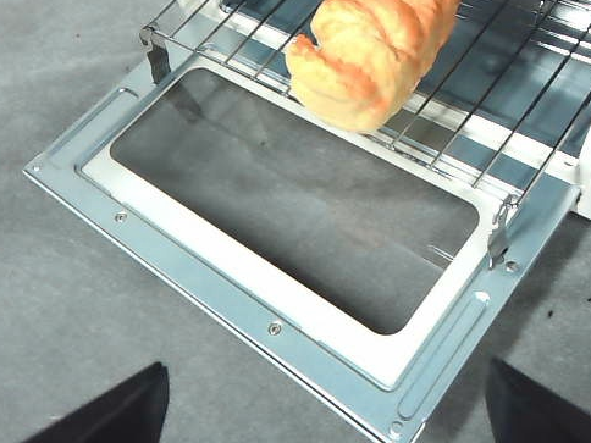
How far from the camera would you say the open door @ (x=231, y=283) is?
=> About 11.0in.
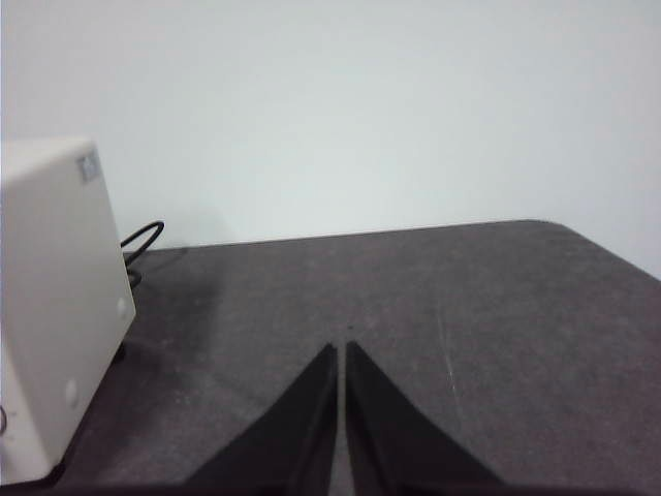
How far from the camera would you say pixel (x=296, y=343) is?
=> About 18.1in.
